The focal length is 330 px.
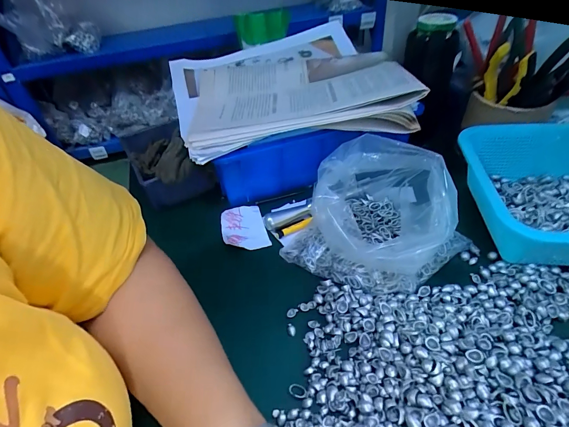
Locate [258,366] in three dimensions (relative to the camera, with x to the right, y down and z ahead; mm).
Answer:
(-23, 136, 294)

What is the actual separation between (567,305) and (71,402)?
38.5 cm

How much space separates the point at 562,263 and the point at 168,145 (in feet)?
1.537

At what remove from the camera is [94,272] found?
0.716ft

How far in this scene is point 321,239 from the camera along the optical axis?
365 millimetres

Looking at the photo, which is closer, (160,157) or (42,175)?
(42,175)

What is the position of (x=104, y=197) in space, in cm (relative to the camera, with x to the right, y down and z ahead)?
(-13.0, -1.1, 24.1)

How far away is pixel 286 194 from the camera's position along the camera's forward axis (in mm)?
448

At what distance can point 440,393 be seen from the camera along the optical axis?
0.252m

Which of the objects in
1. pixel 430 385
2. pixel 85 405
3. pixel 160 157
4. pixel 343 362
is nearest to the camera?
pixel 85 405

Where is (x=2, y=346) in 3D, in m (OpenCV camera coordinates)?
(-0.117, 0.055, 0.138)

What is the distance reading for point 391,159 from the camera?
35.9cm

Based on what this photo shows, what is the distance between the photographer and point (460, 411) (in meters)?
0.240

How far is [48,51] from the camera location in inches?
74.34

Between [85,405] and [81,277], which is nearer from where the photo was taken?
[85,405]

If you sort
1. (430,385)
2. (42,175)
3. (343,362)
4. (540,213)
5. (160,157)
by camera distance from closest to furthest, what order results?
1. (42,175)
2. (430,385)
3. (343,362)
4. (540,213)
5. (160,157)

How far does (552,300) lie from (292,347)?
24.1 centimetres

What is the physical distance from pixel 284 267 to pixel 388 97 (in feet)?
0.721

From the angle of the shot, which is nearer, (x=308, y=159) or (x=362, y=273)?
(x=362, y=273)

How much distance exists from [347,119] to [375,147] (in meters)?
0.049

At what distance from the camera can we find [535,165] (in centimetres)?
41.2

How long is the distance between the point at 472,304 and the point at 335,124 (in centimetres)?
23.3

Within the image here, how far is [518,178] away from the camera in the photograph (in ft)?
1.365
